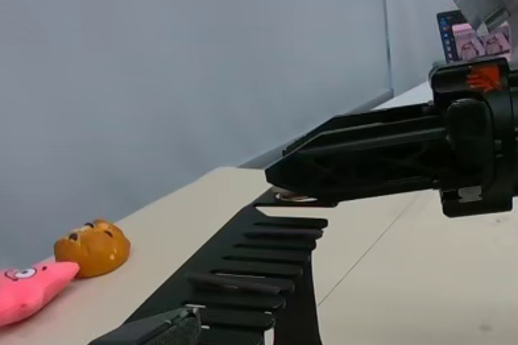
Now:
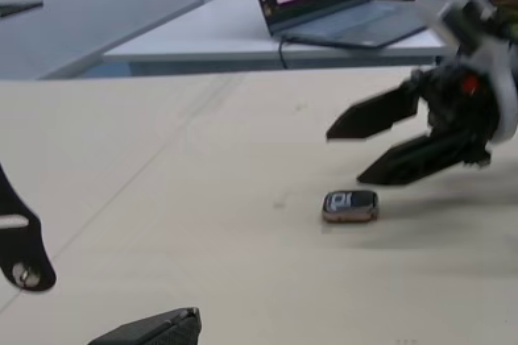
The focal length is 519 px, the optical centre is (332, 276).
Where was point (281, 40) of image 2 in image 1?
hidden
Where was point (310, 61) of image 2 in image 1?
hidden
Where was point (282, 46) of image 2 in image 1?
hidden
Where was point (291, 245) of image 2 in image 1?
out of view
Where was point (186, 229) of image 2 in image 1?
[396, 340]
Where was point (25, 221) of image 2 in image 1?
out of view
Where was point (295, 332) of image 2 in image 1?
out of view
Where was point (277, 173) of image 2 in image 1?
[479, 290]
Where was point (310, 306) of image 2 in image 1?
out of view
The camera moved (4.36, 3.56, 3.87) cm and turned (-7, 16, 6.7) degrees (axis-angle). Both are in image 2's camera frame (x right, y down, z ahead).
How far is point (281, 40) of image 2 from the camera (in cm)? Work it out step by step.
In image 1: hidden, so can't triangulate
Depth ~ 96.1 cm
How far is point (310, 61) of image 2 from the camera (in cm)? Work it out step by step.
In image 1: hidden, so can't triangulate
Depth ~ 93.0 cm
